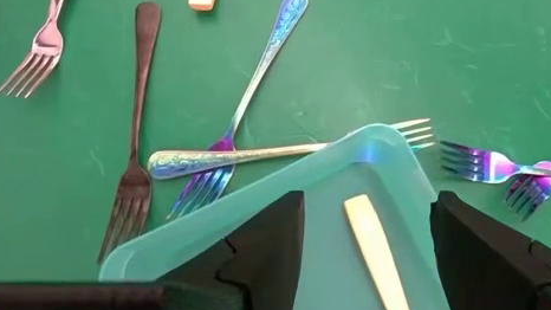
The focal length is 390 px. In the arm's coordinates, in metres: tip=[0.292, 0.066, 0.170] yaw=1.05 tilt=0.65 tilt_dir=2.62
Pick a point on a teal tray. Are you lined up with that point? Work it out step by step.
Teal tray: pixel (329, 238)
Spot straight below the gripper: (344, 238)
Gap right in the image: about -0.011 m
Gap up in the image: about 0.001 m
Image right, in the arm's axes = (cos(yaw), sin(yaw)) = (cos(1.05), sin(1.05)) = (0.498, 0.867)
Image up, in the arm's axes = (-sin(yaw), cos(yaw)) = (-0.867, 0.498)
Move = gap right * image right + gap up * image up = -0.011 * (0.498, 0.867) + 0.001 * (-0.867, 0.498) = (-0.006, -0.009) m
Goal = tip + move = (0.292, 0.066) + (-0.006, -0.009) = (0.286, 0.057) m
Distance to move = sqrt((-0.006)^2 + (-0.009)^2) = 0.011 m
Lined up (within 0.02 m)? 0.011 < 0.02, so yes
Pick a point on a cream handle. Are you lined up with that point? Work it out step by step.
Cream handle: pixel (376, 253)
Spot straight below the gripper: (344, 238)
Gap right in the image: about 0.022 m
Gap up in the image: about -0.010 m
Image right, in the arm's axes = (cos(yaw), sin(yaw)) = (cos(1.05), sin(1.05)) = (0.498, 0.867)
Image up, in the arm's axes = (-sin(yaw), cos(yaw)) = (-0.867, 0.498)
Move = gap right * image right + gap up * image up = 0.022 * (0.498, 0.867) + (-0.010) * (-0.867, 0.498) = (0.020, 0.014) m
Goal = tip + move = (0.292, 0.066) + (0.020, 0.014) = (0.312, 0.080) m
Distance to move = sqrt(0.020^2 + 0.014^2) = 0.024 m
Lined up (within 0.02 m)? 0.024 >= 0.02, so no
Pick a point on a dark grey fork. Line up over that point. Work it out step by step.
Dark grey fork: pixel (138, 118)
Spot straight below the gripper: (344, 238)
Gap right in the image: about -0.155 m
Gap up in the image: about 0.087 m
Image right, in the arm's axes = (cos(yaw), sin(yaw)) = (cos(1.05), sin(1.05)) = (0.498, 0.867)
Image up, in the arm's axes = (-sin(yaw), cos(yaw)) = (-0.867, 0.498)
Move = gap right * image right + gap up * image up = -0.155 * (0.498, 0.867) + 0.087 * (-0.867, 0.498) = (-0.153, -0.091) m
Goal = tip + move = (0.292, 0.066) + (-0.153, -0.091) = (0.139, -0.025) m
Distance to move = sqrt((-0.153)^2 + (-0.091)^2) = 0.178 m
Lined up already (within 0.02 m)? 0.178 >= 0.02, so no
